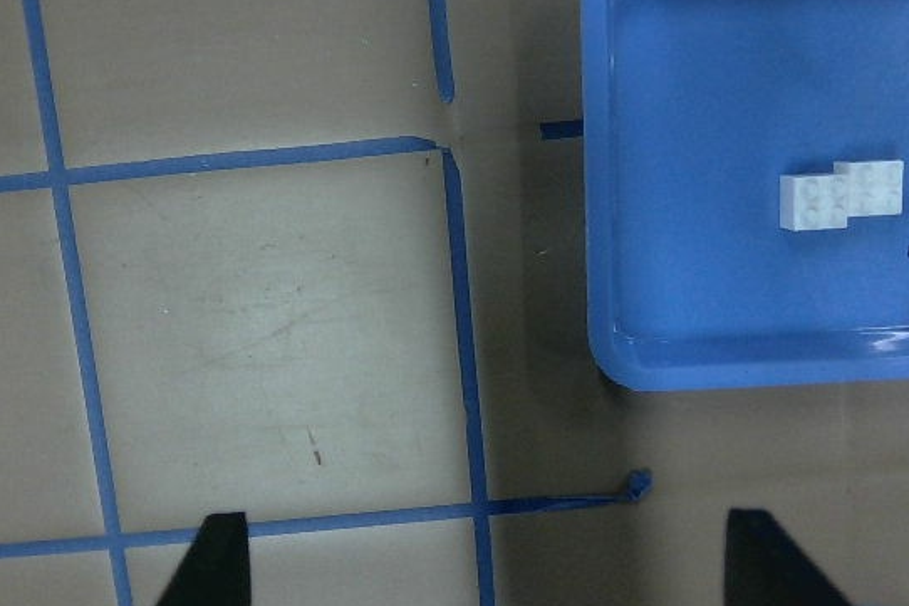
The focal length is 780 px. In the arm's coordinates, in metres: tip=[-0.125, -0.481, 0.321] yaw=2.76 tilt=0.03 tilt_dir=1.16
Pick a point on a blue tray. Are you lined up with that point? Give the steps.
Blue tray: pixel (755, 52)
Where the gripper would land: (451, 259)
Offset right in the image ~ 0.186 m
Offset up in the image ~ 0.124 m
Image right, in the arm's axes = (cos(yaw), sin(yaw)) = (cos(2.76), sin(2.76)) = (-0.928, 0.372)
Image up, in the arm's axes = (-sin(yaw), cos(yaw)) = (-0.372, -0.928)
Move = offset right * image right + offset up * image up = 0.186 * (-0.928, 0.372) + 0.124 * (-0.372, -0.928) = (-0.219, -0.046) m
Target = tip + move = (-0.125, -0.481) + (-0.219, -0.046) = (-0.344, -0.527) m
Distance to move = sqrt((-0.219)**2 + (-0.046)**2) = 0.224 m
Lined up (within 0.02 m)? 0.224 >= 0.02, so no
